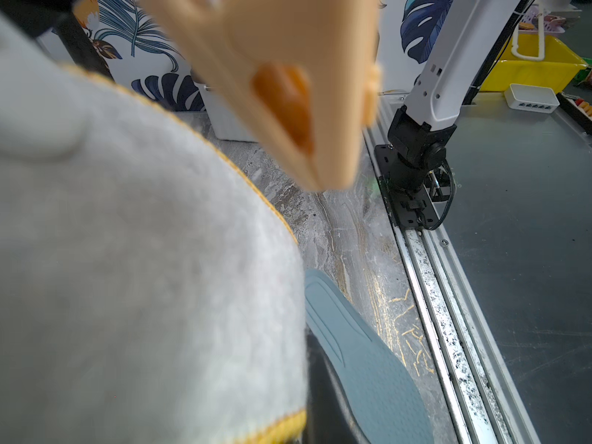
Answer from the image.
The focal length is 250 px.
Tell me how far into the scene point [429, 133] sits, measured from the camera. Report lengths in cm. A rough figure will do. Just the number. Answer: 35
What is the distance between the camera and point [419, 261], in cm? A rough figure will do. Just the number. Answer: 40
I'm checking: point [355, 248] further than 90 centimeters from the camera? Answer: No
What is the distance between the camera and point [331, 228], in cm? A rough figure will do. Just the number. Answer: 44
